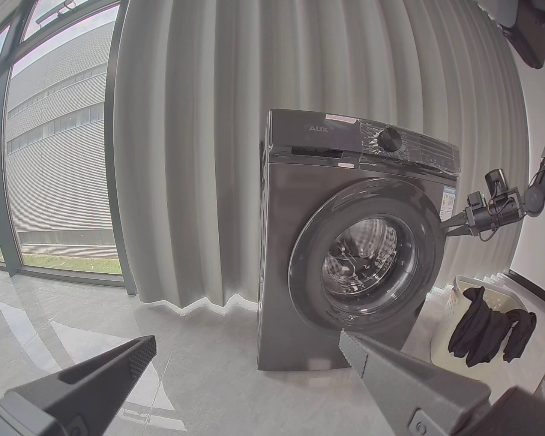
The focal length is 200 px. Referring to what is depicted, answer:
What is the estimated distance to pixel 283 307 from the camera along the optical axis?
0.523 metres

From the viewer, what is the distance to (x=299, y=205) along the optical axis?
46.6cm

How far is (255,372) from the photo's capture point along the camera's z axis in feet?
1.946

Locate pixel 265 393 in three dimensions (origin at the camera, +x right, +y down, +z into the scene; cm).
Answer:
(-0.4, 59.6, 51.1)

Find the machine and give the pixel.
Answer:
(364,252)

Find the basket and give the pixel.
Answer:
(454, 304)

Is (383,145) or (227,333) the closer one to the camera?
(383,145)

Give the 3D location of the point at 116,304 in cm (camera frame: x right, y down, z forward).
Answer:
(-89.3, 48.8, 83.5)

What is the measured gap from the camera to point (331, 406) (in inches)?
18.34

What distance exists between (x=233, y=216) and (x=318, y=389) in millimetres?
789

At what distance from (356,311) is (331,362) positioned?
0.250m

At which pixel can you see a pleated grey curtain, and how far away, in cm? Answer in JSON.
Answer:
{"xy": [198, 138], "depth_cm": 77.5}

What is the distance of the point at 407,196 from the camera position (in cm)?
47.5

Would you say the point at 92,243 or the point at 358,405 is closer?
the point at 358,405

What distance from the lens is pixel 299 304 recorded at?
48.6 centimetres

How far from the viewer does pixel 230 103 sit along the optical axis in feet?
2.504

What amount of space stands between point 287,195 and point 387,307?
0.465m

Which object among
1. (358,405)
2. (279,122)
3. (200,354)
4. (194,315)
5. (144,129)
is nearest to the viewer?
(279,122)

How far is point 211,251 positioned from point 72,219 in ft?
3.740

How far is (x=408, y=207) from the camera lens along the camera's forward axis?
47.0cm
